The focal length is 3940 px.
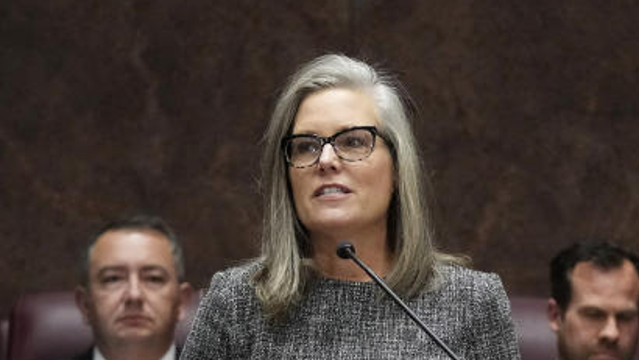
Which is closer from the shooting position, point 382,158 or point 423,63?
point 382,158

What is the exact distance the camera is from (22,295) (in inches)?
430

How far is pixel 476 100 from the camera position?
1161 centimetres

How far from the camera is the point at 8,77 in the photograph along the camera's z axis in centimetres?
1159

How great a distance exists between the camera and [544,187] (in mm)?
11574

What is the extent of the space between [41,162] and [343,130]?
6.33m

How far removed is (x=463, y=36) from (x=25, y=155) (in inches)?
52.6

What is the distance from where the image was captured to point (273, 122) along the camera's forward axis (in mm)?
5438

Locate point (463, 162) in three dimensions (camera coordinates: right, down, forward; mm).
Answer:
(424, -50, 11591)

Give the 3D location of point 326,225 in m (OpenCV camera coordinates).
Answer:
(0.01, 0.06, 5.27)

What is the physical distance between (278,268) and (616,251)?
4.52 m

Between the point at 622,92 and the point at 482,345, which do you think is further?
the point at 622,92

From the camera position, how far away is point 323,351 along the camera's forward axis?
521 cm

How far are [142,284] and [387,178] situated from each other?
4.35 meters

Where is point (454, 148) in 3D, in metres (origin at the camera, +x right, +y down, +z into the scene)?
(0.40, -0.09, 11.60)

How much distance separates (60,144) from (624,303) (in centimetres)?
249

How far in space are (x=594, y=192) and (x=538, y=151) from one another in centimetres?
20

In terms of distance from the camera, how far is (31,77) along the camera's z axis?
11.6m

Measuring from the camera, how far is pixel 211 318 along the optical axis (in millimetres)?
5326

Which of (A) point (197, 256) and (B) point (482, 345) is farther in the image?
(A) point (197, 256)

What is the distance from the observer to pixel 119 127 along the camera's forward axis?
11.6 m
